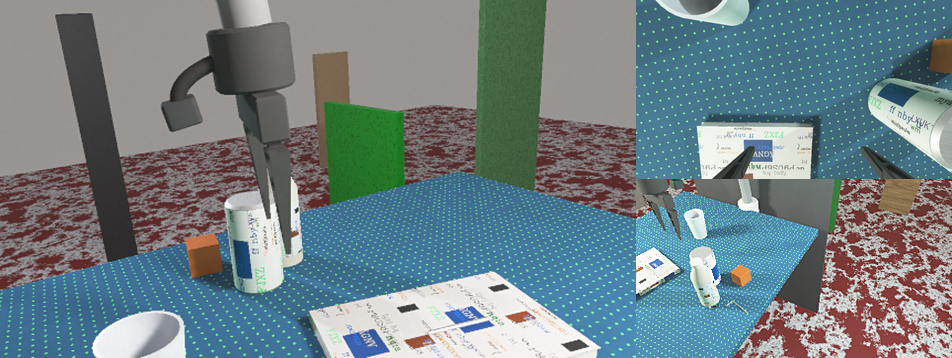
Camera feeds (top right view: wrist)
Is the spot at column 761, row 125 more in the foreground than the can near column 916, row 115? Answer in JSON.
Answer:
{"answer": false}
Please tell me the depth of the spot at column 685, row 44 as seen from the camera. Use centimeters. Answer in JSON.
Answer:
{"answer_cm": 23.3}
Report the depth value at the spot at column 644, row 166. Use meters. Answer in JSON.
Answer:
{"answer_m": 0.267}
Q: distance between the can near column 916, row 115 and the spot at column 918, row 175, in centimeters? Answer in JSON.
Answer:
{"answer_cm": 20.0}
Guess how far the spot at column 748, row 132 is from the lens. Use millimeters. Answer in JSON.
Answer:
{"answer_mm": 246}
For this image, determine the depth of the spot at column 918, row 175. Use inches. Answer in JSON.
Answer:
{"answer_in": 11.4}
